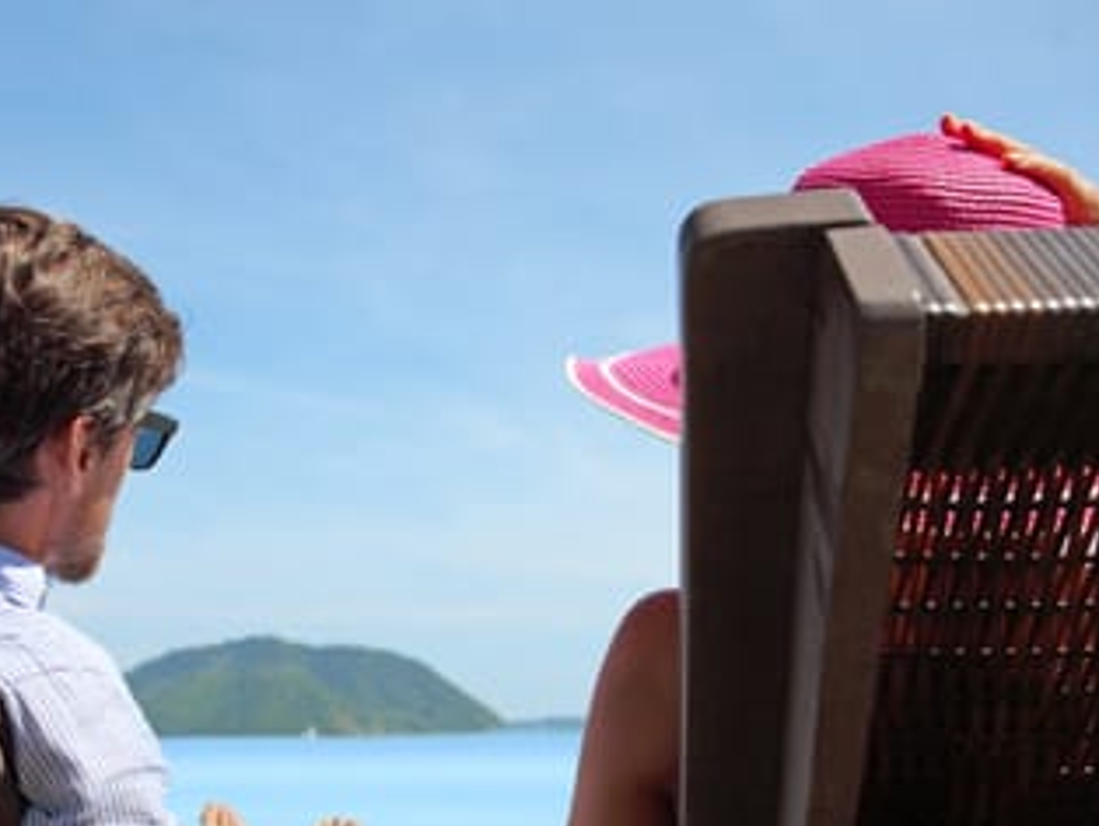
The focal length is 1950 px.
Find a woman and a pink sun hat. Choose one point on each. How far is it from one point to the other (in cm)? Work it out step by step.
Woman: pixel (642, 649), depth ~ 112.9 cm
Pink sun hat: pixel (894, 201), depth ~ 108.2 cm
Difference in the image plane ~ 28.4 cm
Depth difference = 112.9 - 108.2 = 4.7 cm
Distance = sqrt(difference in the image plane**2 + depth difference**2) = sqrt(28.4**2 + 4.7**2) = 28.8 cm
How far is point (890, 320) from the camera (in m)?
0.760
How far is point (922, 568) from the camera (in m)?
0.894
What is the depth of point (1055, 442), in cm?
83.9
